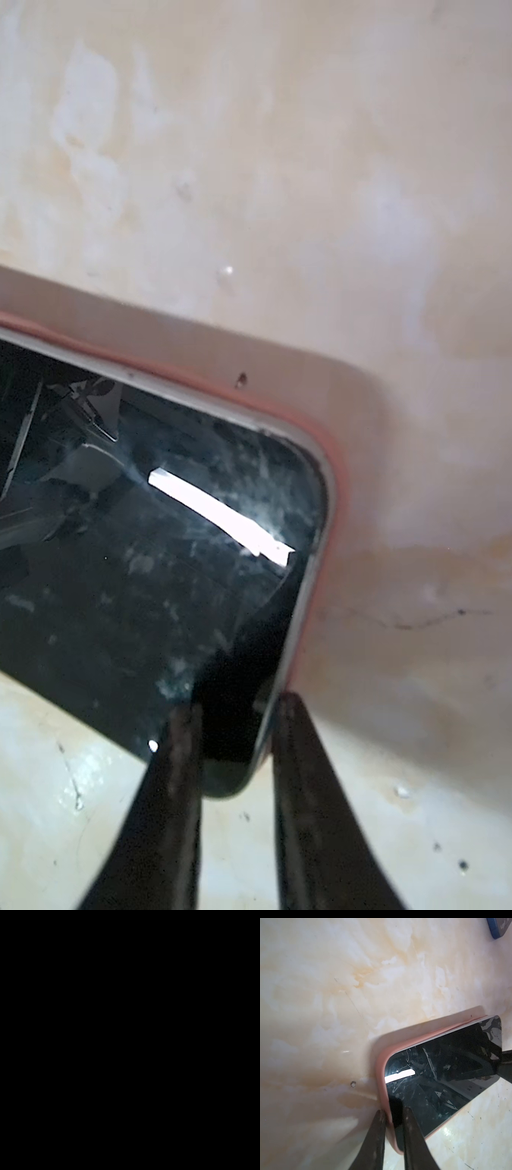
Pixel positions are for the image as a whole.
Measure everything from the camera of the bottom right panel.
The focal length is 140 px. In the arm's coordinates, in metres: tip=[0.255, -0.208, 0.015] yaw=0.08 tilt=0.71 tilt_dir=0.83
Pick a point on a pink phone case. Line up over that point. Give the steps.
Pink phone case: pixel (382, 1070)
Spot straight below the gripper: (391, 1119)
Gap right in the picture ≈ -0.008 m
Gap up in the picture ≈ 0.032 m
Picture right, in the arm's axes = (cos(yaw), sin(yaw)) = (cos(0.08), sin(0.08)) = (0.997, 0.080)
Picture up, in the arm's axes = (-sin(yaw), cos(yaw)) = (-0.080, 0.997)
Move = gap right × picture right + gap up × picture up = -0.008 × (0.997, 0.080) + 0.032 × (-0.080, 0.997) = (-0.011, 0.031) m
Goal = tip + move = (0.255, -0.208) + (-0.011, 0.031) = (0.244, -0.177) m
Distance to move = √((-0.011)² + 0.031²) = 0.033 m
Lined up before the move (within 0.02 m)? 0.033 ≥ 0.02, so no
